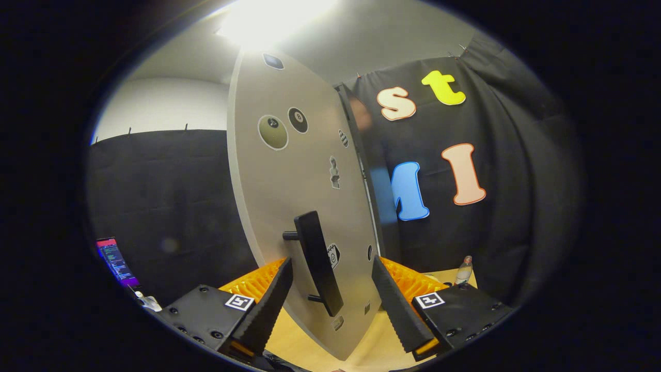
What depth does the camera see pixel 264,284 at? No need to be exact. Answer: 10 cm.
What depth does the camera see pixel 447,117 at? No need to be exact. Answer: 60 cm.
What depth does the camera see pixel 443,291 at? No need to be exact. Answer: 7 cm.
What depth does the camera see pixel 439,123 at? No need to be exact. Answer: 62 cm.
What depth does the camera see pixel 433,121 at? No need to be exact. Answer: 64 cm.
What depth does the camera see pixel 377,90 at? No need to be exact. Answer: 78 cm.
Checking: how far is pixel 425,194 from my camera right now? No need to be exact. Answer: 70 cm.
